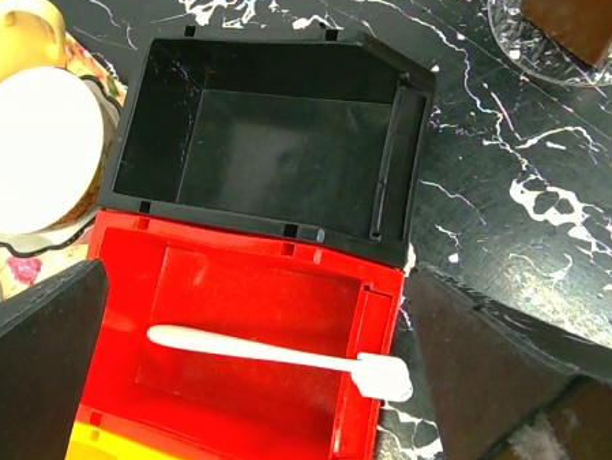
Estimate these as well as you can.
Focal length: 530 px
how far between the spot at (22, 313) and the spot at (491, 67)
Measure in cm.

32.8 cm

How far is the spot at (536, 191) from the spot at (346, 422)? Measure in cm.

17.6 cm

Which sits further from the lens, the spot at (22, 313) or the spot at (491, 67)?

the spot at (491, 67)

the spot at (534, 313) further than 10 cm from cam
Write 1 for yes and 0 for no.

1

